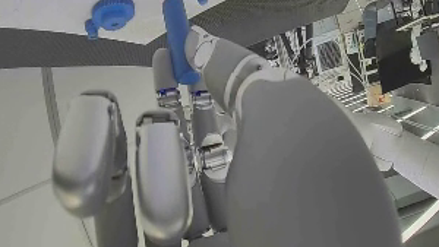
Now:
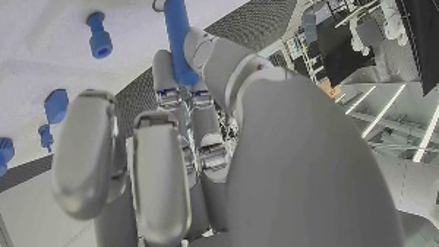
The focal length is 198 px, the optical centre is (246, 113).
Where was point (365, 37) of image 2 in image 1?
[424, 50]
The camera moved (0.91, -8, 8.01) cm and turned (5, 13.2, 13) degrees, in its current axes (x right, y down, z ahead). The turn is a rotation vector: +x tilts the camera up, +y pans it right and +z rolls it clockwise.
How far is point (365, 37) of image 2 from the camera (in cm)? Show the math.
Same point in image 1: (424, 50)
Lens distortion: too large to triangulate
Depth ~ 202.6 cm
